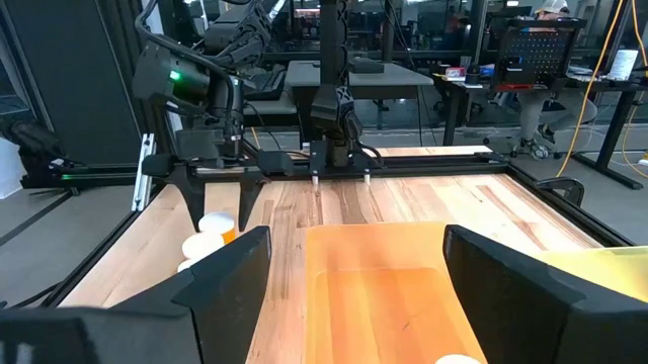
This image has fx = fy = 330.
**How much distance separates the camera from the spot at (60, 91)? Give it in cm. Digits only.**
227.8

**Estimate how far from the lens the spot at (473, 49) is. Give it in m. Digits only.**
3.422

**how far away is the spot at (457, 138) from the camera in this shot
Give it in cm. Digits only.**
343.1

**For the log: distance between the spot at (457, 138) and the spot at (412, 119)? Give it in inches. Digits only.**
19.6

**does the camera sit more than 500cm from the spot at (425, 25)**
No

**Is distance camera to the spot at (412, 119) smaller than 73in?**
No

